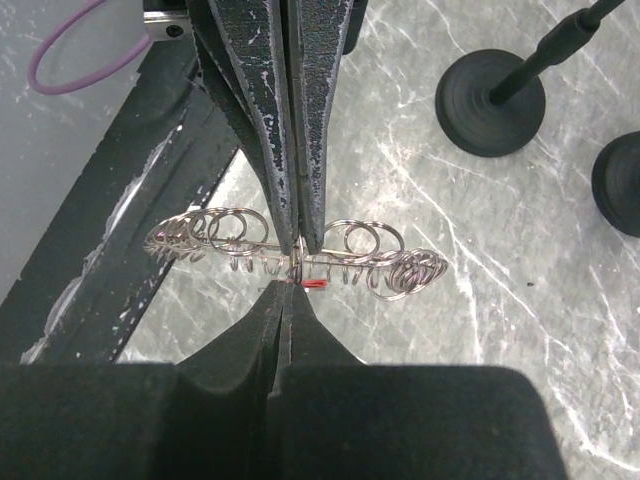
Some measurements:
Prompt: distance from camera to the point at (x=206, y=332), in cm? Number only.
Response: 41.2

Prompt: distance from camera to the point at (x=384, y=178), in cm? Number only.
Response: 43.8

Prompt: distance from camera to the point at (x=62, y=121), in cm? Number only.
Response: 41.2

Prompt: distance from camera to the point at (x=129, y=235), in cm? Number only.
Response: 40.9

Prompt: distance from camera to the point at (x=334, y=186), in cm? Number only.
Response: 43.3

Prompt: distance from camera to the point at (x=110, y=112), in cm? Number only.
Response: 41.6

